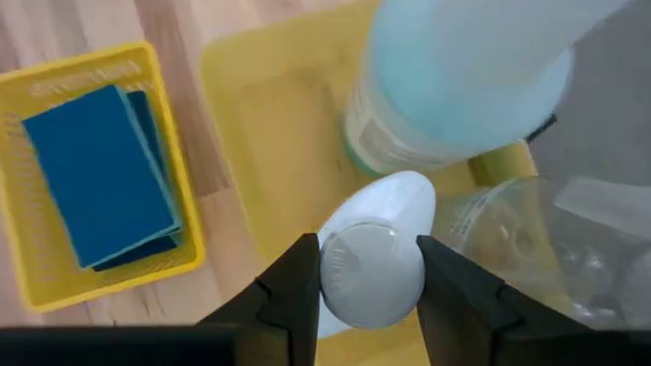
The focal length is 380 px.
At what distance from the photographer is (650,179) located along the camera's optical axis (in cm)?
124.6

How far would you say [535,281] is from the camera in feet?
0.452

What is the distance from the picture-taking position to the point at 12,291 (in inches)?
11.47

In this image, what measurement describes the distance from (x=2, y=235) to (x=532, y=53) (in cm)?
36.9

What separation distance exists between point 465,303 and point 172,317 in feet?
0.915

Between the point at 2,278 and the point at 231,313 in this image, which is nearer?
the point at 231,313

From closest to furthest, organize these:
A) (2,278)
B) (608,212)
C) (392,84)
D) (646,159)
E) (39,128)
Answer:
(608,212) < (392,84) < (39,128) < (2,278) < (646,159)

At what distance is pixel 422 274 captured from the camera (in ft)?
0.296

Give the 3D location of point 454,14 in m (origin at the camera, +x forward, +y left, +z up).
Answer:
(0.125, -0.043, 0.055)

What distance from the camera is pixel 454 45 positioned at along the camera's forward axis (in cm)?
13.2

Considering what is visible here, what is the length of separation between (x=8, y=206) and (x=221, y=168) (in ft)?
0.446

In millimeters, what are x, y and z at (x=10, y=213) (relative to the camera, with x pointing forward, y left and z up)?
(240, 197, -19)

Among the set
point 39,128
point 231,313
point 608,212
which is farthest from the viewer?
point 39,128

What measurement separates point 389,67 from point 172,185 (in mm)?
176

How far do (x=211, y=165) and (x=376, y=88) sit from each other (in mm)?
182

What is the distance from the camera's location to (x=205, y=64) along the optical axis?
248mm

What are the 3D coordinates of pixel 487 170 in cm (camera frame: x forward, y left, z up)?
(29.8, -12.8, 1.0)

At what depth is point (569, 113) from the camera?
1.260 m

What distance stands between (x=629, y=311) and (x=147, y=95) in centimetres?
29.5

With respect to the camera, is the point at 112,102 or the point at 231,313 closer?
the point at 231,313

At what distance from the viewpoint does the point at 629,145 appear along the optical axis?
1255 millimetres

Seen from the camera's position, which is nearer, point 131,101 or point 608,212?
point 608,212

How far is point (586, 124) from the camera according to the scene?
49.52 inches
